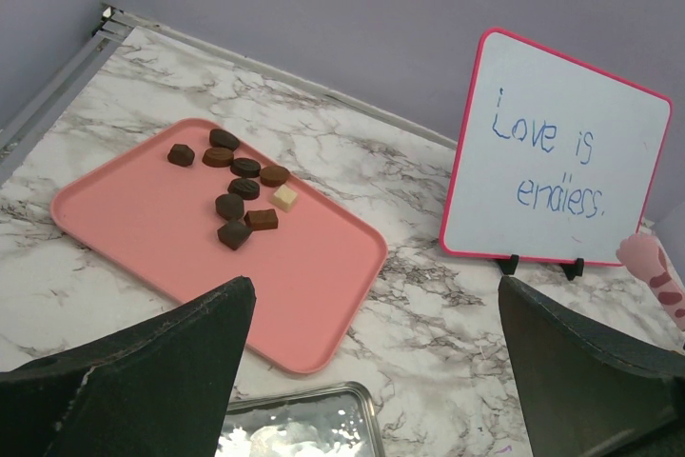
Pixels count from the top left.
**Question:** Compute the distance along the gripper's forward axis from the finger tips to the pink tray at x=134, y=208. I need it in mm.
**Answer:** 211mm.

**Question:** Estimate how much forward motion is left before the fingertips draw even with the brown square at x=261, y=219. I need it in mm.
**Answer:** 234mm.

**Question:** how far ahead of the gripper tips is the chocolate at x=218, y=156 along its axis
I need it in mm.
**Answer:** 309mm.

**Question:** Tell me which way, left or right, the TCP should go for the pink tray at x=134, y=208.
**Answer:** Left.

